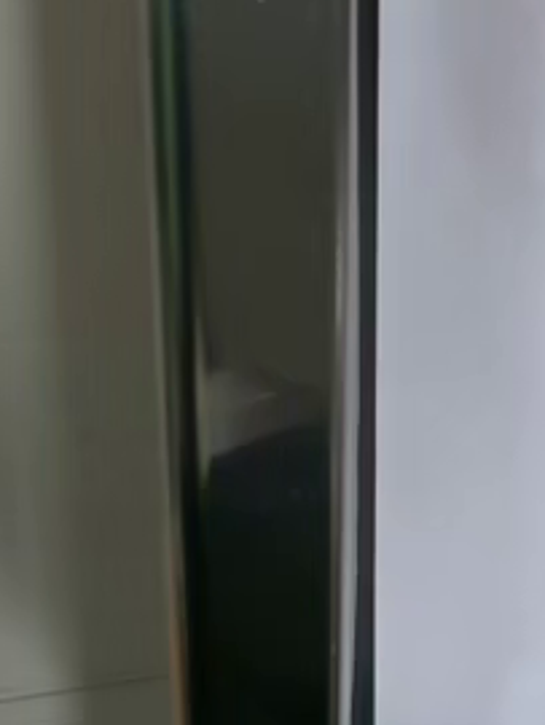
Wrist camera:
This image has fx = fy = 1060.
the tabletop at (500,264) ↔ the surface at (116,414) distance (inches):
2
the surface at (393,9) ↔ the surface at (159,473) distance (inches):
2
the surface at (530,712) ↔ the surface at (460,87) distance (inches):
3
far object the tabletop at (500,264) vs the surface at (530,712):
surface at (530,712)
distance from camera to the surface at (159,473) (inches):
5
closer to viewer the surface at (393,9) vs the surface at (395,618):
surface at (393,9)
the surface at (116,414) camera distance (inches):
4
depth at the surface at (460,87) (inches):
4
